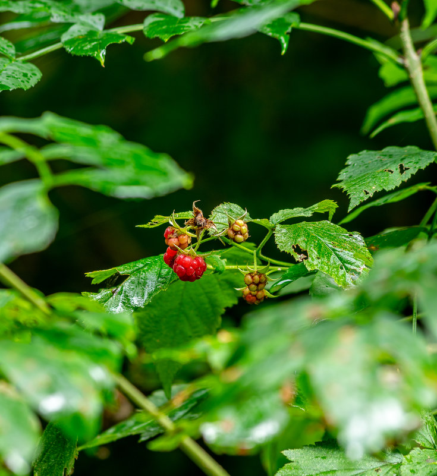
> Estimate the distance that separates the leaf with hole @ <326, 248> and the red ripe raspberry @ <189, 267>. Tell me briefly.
It's about 6.6 centimetres.
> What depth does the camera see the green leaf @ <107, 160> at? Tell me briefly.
Around 23.6 centimetres.
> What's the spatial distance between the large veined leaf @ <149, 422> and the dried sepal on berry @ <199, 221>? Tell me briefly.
~11.3 centimetres
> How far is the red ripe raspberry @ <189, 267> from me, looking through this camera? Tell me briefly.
Its depth is about 35.1 centimetres.
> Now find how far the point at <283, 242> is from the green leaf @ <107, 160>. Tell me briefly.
About 14.0 centimetres apart.
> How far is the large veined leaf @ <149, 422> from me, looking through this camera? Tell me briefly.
I'd say 38.6 centimetres.
